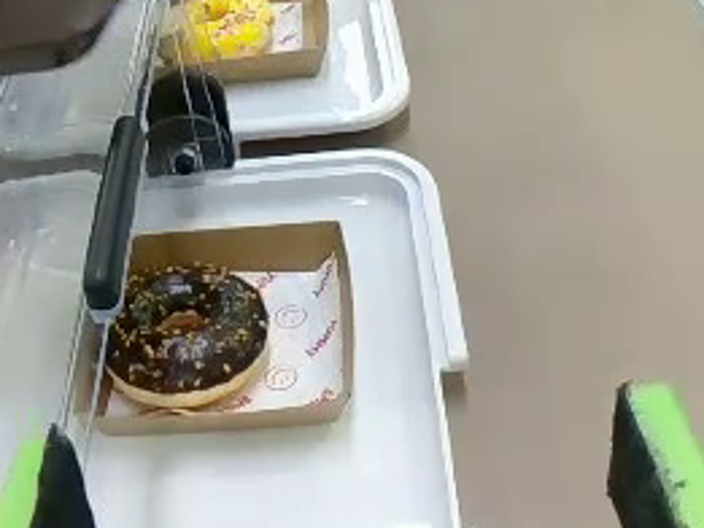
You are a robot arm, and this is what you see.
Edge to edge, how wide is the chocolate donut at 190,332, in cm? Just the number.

8.3

